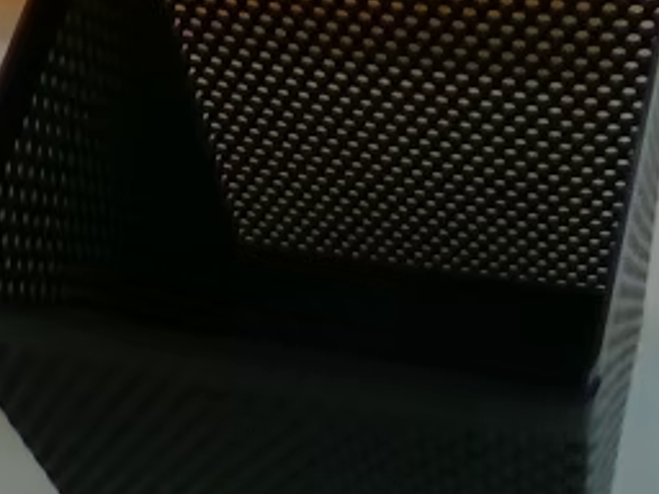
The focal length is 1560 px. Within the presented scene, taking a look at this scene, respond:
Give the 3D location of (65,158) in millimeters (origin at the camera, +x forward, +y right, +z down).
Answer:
(199, -33, -11)

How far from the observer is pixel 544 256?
26.6cm

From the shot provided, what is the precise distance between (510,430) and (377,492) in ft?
0.091

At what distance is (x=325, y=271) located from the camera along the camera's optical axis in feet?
0.933

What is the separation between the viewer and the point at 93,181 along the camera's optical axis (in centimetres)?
21.0

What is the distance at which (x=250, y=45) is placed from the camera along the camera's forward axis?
23.3cm

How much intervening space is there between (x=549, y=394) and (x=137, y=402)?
0.157 ft

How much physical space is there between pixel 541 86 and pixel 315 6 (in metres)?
0.034

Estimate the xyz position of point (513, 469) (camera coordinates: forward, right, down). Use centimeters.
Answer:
(16.8, 2.0, 2.4)

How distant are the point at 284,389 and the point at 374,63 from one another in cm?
8.0

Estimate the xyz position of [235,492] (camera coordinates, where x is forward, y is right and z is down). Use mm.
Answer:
(193, -12, 31)

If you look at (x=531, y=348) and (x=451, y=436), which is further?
(x=531, y=348)

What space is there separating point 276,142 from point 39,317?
3.72 inches

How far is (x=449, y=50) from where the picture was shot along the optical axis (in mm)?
225

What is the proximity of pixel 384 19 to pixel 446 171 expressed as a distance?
36 mm

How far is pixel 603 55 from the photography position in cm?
22.0

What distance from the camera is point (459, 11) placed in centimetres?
21.8

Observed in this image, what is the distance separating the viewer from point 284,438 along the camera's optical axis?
0.175 metres

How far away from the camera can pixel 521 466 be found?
167 mm
